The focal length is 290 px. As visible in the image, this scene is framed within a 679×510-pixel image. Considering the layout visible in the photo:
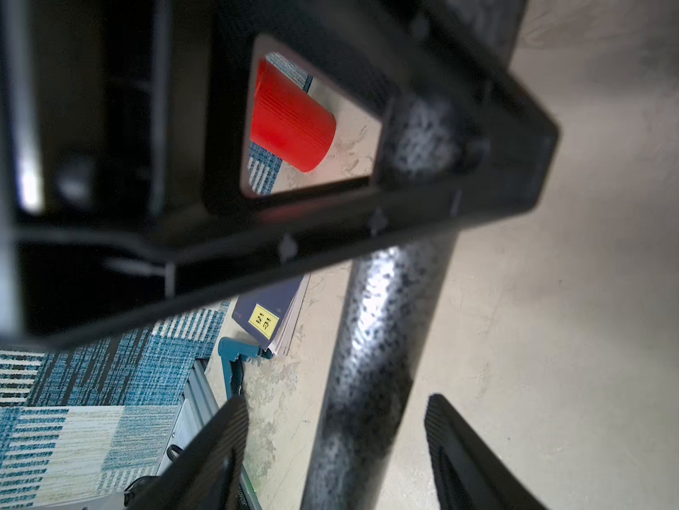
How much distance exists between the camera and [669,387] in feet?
0.510

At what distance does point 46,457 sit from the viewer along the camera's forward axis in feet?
1.691

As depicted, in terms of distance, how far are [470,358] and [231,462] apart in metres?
0.201

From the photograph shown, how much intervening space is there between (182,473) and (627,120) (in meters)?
0.301

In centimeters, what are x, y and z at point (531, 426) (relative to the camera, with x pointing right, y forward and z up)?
(12.7, 19.2, -10.6)

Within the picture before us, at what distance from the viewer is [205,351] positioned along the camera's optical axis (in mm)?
650

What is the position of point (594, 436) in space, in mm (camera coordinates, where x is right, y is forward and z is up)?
(150, 171, -99)

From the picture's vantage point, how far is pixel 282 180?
22.38 inches

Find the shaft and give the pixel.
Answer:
(374, 354)

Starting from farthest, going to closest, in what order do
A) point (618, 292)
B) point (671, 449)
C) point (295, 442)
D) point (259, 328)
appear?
1. point (259, 328)
2. point (295, 442)
3. point (618, 292)
4. point (671, 449)

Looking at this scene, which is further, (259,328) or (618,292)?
(259,328)

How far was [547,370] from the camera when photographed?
0.194 m

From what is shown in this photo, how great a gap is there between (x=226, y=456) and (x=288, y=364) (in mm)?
328

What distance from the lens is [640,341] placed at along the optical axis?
16.7 centimetres

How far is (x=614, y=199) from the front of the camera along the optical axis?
193mm

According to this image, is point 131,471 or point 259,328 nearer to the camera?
point 259,328

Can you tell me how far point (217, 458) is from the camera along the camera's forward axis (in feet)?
0.247

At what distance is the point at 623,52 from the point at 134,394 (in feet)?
2.732
